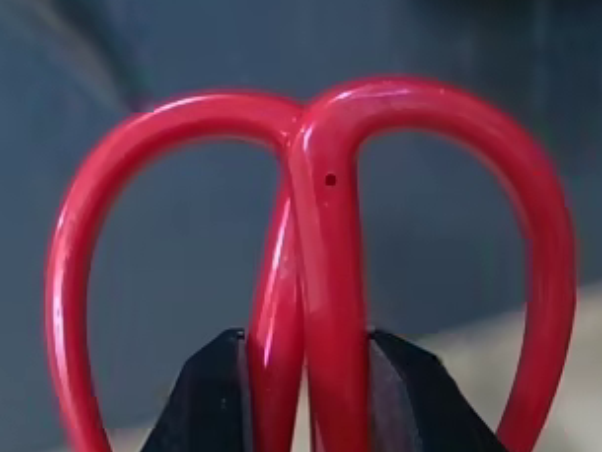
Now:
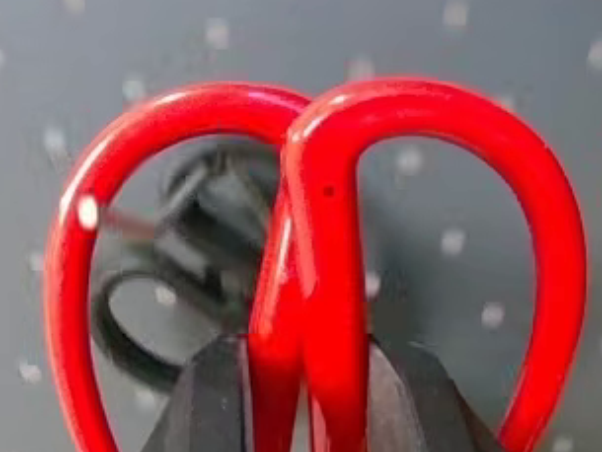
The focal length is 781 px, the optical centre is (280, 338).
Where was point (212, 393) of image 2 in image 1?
on the gripper
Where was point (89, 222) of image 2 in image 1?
moved
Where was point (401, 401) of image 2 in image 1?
on the gripper
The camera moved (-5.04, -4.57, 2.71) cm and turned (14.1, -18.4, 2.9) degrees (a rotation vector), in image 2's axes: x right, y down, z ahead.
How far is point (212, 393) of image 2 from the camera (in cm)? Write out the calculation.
Match in image 1: it moves with the camera, so can't triangulate
Depth ≈ 10.7 cm
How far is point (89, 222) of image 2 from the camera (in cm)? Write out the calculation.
Match in image 1: it moved, so can't triangulate
Depth ≈ 12.4 cm
